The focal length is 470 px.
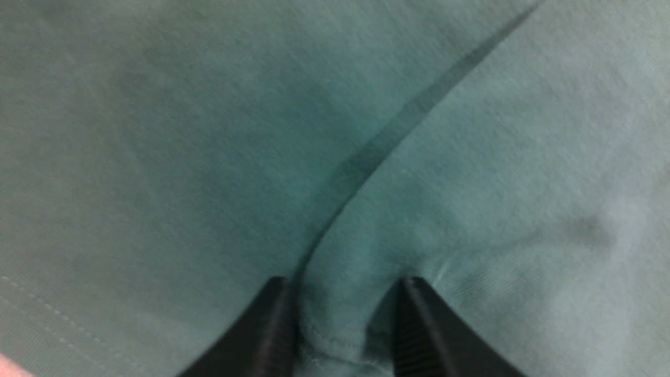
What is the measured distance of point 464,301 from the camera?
11.7 centimetres

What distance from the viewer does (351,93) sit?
0.329 feet

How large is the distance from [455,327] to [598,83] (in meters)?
0.060

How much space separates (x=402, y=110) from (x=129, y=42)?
5.7 cm

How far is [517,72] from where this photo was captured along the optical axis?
100 mm

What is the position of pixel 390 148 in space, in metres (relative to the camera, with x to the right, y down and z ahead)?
(0.012, -0.010, 0.105)

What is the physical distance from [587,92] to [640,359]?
0.079 metres

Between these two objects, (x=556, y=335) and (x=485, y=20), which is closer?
(x=485, y=20)

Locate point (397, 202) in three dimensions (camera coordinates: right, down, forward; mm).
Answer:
(14, 2, 107)

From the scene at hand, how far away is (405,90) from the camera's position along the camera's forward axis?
101 mm

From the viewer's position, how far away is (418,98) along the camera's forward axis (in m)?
0.101

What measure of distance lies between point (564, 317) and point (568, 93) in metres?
0.058

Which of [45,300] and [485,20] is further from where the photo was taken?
[45,300]

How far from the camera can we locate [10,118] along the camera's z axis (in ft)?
0.325

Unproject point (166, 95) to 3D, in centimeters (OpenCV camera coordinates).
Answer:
(-3.5, -2.1, 9.9)

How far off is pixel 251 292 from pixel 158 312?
2.4cm

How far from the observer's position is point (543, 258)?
11.6cm

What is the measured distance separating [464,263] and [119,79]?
0.086 metres

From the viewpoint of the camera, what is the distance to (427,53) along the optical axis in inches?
3.85

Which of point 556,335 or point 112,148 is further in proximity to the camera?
point 556,335

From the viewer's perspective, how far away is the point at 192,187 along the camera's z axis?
0.107 metres
